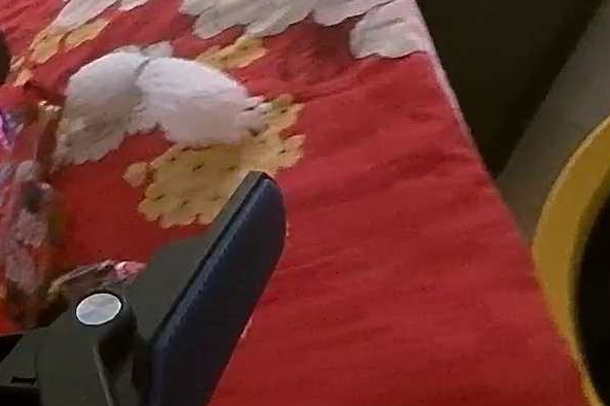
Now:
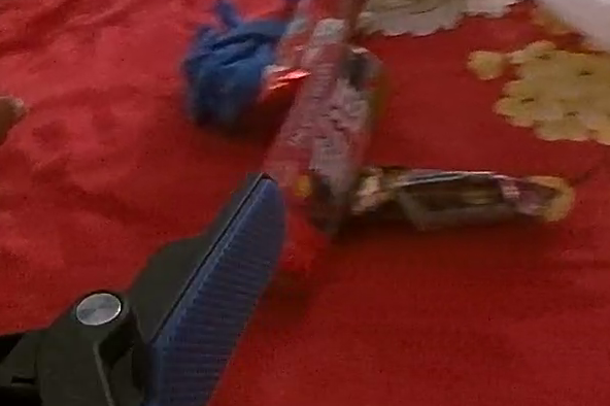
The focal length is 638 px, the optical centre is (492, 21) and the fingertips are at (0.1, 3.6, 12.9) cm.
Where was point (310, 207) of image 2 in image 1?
[6, 308]
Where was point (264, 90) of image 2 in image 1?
out of view
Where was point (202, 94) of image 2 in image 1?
out of view
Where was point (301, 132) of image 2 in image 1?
out of view
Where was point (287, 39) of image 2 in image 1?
[0, 183]
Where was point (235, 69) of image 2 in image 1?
out of view
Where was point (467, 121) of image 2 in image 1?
[116, 222]
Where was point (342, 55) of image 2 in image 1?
[26, 188]
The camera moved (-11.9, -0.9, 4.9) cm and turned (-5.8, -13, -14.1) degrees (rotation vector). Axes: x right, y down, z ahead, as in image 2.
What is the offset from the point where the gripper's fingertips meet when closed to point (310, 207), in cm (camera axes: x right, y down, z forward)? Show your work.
Match in image 1: (6, 308)
Lens distortion: too large to triangulate
Depth ≈ 19.5 cm
Right of the camera ≈ -5.9 cm
Down from the camera ≈ 6.1 cm
Offset = (right, down, depth) - fingertips = (-5.9, 6.1, 19.5) - (0.1, 3.6, 12.9) = (-6.0, 2.5, 6.6) cm
Would closing now pinch that exact spot? no
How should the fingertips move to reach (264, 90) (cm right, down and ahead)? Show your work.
Match in image 1: out of view, so can't triangulate
Depth ≈ 23.7 cm
Right of the camera ≈ -8.9 cm
Down from the camera ≈ 2.7 cm
Offset = (right, down, depth) - fingertips = (-8.9, 2.7, 23.7) - (0.1, 3.6, 12.9) = (-9.0, -0.9, 10.8) cm
Would closing now pinch that exact spot? no
